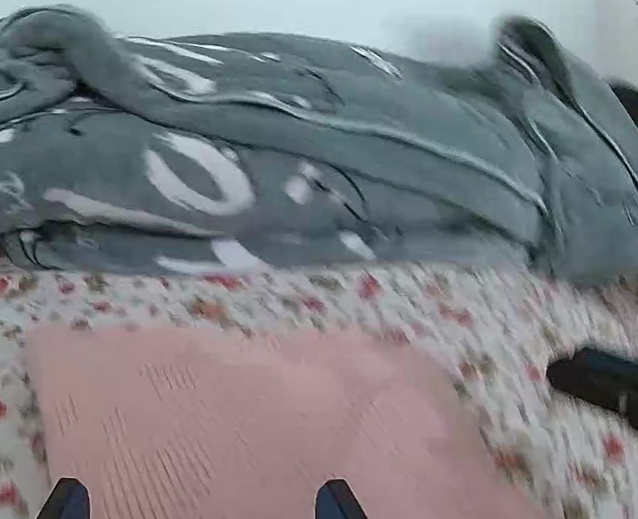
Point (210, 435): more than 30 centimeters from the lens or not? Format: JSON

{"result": false}

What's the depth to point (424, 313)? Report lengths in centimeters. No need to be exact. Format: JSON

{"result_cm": 43}

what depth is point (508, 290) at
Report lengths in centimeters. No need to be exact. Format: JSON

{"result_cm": 52}

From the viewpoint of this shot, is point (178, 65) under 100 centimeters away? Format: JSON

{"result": true}

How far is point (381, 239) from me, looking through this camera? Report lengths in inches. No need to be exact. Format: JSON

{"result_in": 19}

